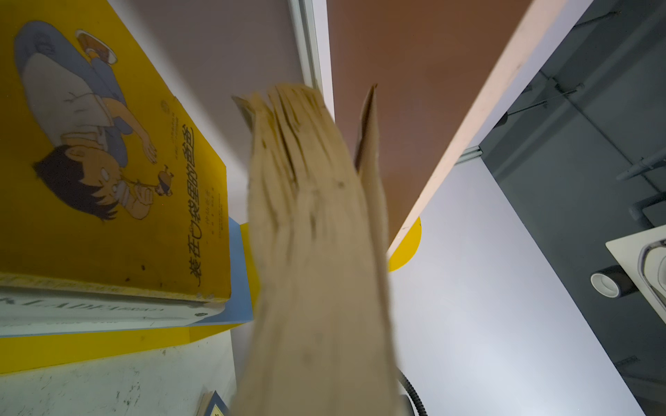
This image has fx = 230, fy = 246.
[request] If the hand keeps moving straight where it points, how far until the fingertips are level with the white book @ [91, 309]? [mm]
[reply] 37 mm
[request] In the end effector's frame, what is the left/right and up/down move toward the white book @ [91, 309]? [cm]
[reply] left: 14.3 cm; down: 2.8 cm
